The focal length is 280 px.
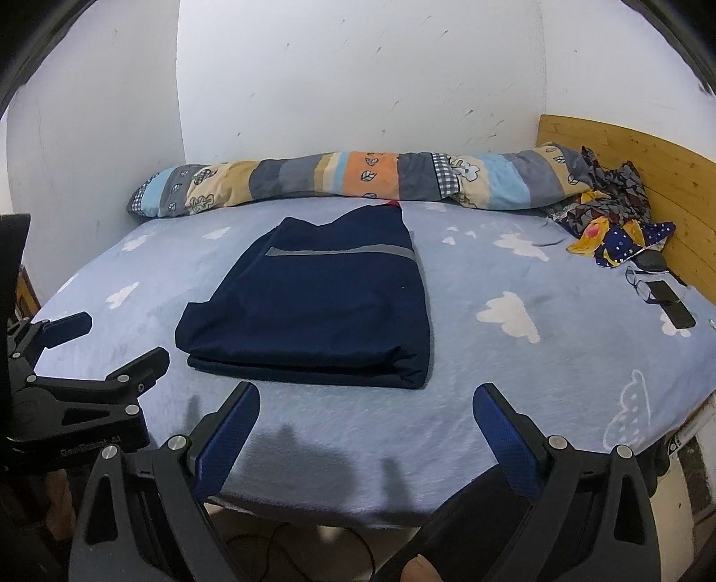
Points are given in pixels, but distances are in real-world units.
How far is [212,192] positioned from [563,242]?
110.4cm

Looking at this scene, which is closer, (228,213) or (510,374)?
(510,374)

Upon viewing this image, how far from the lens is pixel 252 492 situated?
17.5 centimetres

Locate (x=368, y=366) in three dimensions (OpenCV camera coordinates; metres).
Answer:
(0.004, 0.059, 0.262)

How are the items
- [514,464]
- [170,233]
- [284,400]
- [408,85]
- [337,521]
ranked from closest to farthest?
[514,464] → [337,521] → [284,400] → [170,233] → [408,85]

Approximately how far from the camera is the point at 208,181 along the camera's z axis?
799mm

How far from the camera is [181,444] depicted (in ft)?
0.209

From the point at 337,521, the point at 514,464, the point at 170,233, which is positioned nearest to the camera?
the point at 514,464

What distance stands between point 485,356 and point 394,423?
0.427 ft

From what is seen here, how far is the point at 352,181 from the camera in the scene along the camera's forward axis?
2.621 ft

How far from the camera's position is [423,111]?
1150 mm

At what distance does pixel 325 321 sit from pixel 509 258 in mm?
393

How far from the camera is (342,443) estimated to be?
215mm

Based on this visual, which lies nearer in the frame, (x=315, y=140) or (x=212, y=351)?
(x=212, y=351)

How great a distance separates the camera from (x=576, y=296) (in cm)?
37.6

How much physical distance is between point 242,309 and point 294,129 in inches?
51.75

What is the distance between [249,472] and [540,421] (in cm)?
26.9

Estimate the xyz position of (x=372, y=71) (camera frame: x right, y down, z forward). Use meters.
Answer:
(0.037, -1.170, 1.011)

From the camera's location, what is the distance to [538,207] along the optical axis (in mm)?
728

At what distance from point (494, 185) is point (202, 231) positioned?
87.6 centimetres

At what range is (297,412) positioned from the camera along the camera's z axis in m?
0.239

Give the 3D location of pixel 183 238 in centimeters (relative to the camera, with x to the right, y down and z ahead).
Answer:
(-49.7, -18.5, 62.0)

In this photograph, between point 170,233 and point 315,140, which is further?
point 315,140
